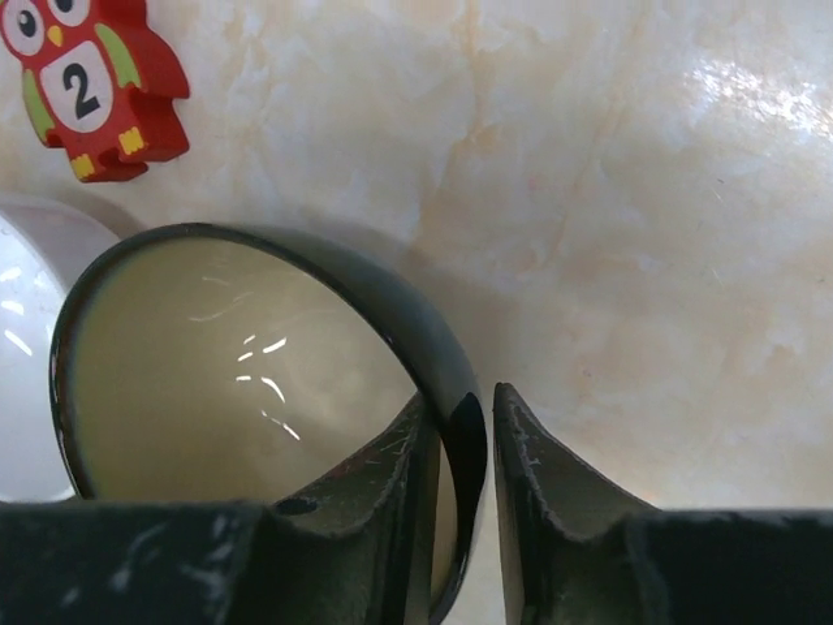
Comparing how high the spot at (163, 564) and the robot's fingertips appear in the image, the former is lower.
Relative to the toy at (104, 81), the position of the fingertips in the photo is lower.
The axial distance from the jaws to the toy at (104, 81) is 9.4 cm.
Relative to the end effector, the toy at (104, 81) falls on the left.
